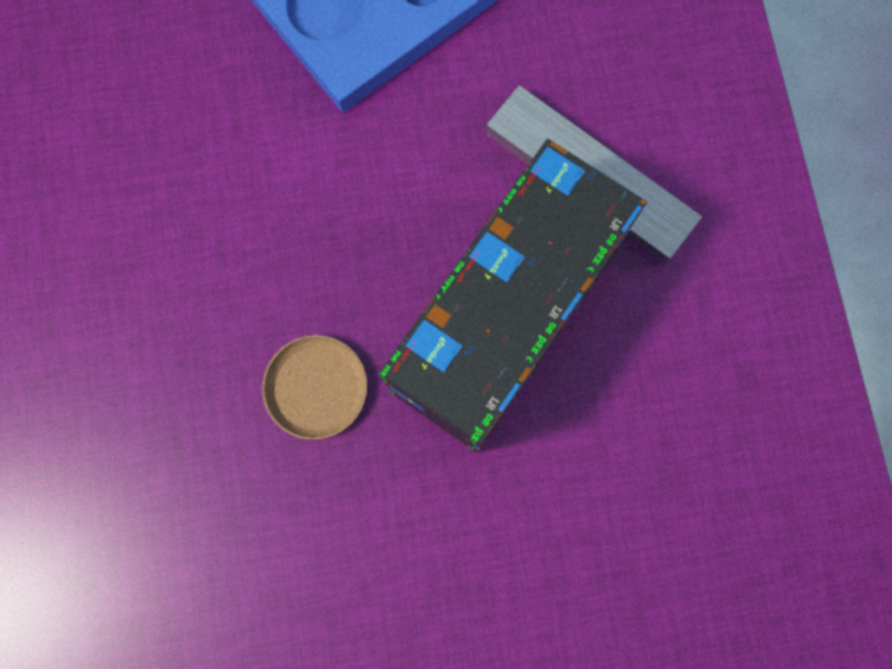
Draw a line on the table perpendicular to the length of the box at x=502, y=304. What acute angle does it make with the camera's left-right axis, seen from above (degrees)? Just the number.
39
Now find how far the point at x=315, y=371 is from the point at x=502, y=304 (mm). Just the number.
124
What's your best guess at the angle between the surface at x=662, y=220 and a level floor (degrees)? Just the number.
0
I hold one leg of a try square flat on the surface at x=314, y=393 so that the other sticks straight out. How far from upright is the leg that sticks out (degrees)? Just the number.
0
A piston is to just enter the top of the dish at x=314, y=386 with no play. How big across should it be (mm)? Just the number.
53
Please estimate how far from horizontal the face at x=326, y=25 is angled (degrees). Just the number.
0
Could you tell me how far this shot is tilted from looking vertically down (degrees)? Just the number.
11
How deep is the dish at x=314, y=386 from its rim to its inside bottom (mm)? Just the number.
7
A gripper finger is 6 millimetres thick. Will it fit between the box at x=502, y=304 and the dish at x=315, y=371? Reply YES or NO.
YES
